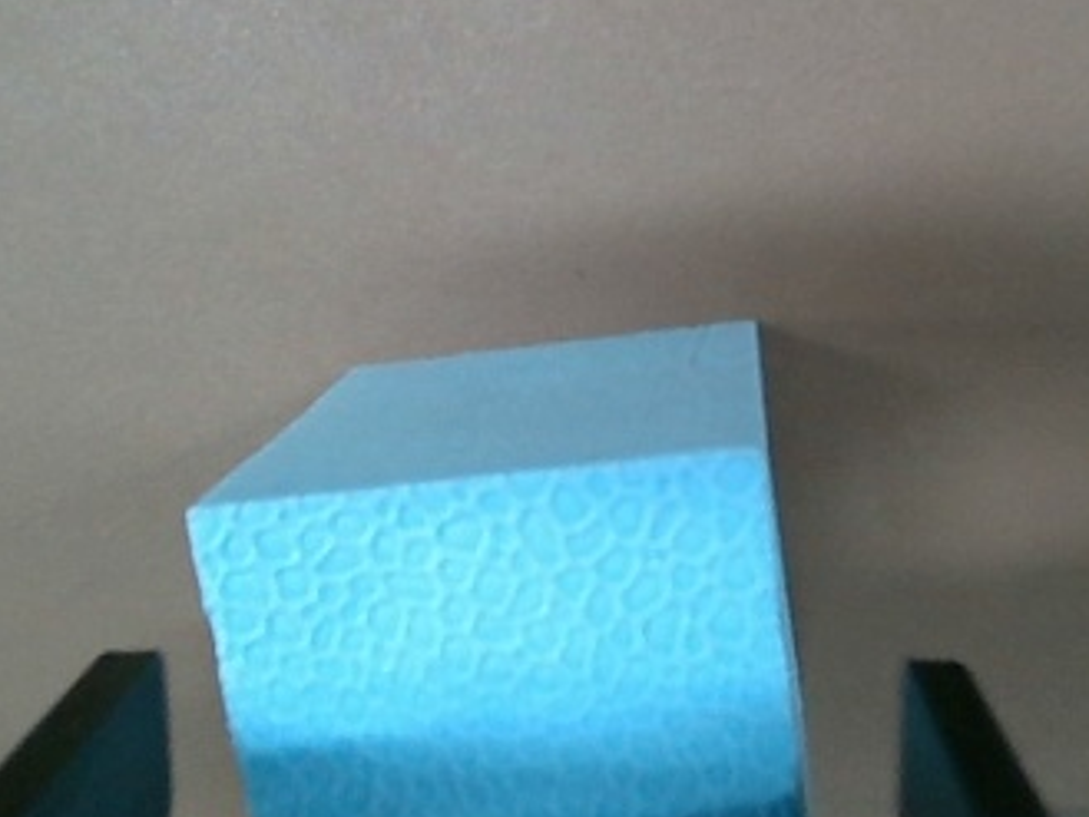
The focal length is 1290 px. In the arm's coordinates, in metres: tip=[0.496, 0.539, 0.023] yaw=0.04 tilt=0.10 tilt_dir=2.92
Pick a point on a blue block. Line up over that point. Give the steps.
Blue block: pixel (494, 580)
Going straight down, the gripper lands at: (546, 689)
Gap right in the image: about 0.001 m
Gap up in the image: about 0.029 m
Image right, in the arm's axes = (cos(yaw), sin(yaw)) = (cos(0.04), sin(0.04)) = (0.999, 0.040)
Image up, in the arm's axes = (-sin(yaw), cos(yaw)) = (-0.040, 0.999)
Move = gap right * image right + gap up * image up = 0.001 * (0.999, 0.040) + 0.029 * (-0.040, 0.999) = (0.000, 0.029) m
New position = tip + move = (0.496, 0.539) + (0.000, 0.029) = (0.496, 0.568) m
Length of the move = sqrt(0.000^2 + 0.029^2) = 0.029 m
Lined up before moving (within 0.02 m)? 0.029 >= 0.02, so no
